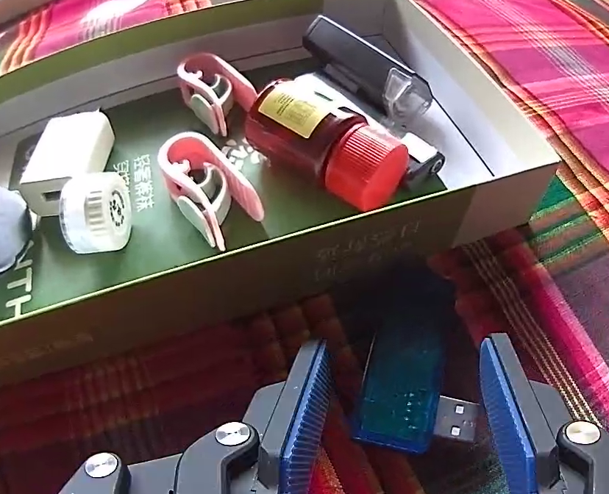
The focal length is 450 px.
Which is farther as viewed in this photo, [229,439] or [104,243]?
[104,243]

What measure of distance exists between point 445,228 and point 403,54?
0.123 meters

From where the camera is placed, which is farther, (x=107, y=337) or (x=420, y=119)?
(x=420, y=119)

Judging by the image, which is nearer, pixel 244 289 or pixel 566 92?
pixel 244 289

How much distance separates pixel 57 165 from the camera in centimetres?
15.9

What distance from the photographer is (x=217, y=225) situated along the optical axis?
14.5 centimetres

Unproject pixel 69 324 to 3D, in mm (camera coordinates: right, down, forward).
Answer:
(-68, 22, 115)

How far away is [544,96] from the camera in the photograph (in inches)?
8.10

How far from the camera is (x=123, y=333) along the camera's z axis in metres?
0.128

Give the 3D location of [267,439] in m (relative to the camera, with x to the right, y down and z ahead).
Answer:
(-0.008, 0.037, 0.082)

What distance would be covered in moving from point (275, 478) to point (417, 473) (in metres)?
0.057

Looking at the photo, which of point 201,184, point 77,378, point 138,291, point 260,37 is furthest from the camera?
point 260,37

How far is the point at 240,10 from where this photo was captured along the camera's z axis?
0.659 feet

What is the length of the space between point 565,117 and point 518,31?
0.094 metres

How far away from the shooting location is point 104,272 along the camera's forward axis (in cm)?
15.5

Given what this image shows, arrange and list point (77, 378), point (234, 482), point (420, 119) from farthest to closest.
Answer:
1. point (420, 119)
2. point (77, 378)
3. point (234, 482)

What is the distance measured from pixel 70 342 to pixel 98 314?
18 millimetres

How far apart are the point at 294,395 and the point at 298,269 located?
0.044m

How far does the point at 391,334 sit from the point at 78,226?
10.8 centimetres

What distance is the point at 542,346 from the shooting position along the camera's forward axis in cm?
13.1

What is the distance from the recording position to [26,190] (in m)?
0.158

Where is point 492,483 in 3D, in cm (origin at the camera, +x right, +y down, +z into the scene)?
(5.0, 6.9, 10.9)

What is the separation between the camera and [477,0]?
27.8 centimetres
